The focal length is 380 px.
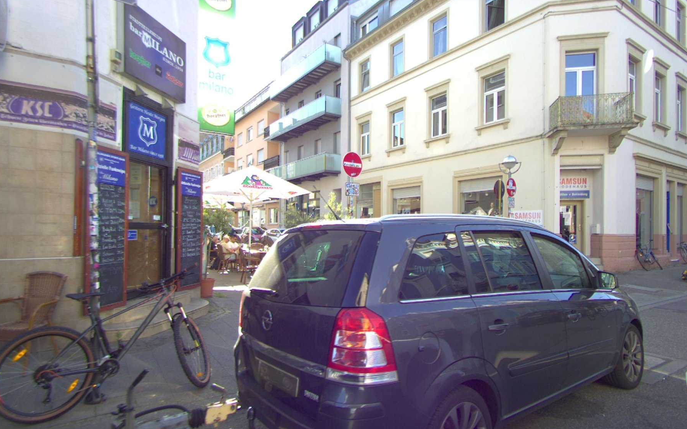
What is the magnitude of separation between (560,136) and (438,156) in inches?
210

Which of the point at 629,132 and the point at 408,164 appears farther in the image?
the point at 408,164

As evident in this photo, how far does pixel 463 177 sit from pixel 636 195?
277 inches

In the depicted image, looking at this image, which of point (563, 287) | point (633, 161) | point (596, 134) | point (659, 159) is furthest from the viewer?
point (659, 159)

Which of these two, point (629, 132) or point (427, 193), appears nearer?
point (629, 132)

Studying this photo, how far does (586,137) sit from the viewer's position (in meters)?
13.4

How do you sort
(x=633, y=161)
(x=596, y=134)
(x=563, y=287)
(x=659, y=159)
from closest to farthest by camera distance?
1. (x=563, y=287)
2. (x=596, y=134)
3. (x=633, y=161)
4. (x=659, y=159)

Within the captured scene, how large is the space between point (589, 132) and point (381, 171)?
32.8ft

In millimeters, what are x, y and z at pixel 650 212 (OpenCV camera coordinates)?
(12488, -69, 15466)

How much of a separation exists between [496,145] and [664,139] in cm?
747

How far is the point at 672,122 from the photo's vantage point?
1712cm

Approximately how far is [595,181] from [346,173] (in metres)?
10.1

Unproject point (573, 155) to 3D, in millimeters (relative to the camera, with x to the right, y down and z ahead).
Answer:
(8182, -2004, 13515)

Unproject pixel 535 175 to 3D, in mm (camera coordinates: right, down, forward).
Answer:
(7030, -1350, 13851)

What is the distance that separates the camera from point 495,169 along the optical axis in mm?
15208

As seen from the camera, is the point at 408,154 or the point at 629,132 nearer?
the point at 629,132

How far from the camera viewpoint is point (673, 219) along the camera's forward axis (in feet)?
57.7

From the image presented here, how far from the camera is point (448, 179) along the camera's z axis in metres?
17.1

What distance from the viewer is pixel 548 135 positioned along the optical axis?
13.5m

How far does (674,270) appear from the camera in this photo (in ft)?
42.6

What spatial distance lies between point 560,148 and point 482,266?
13030mm

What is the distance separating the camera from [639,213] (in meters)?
15.8

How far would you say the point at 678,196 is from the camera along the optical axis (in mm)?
17448
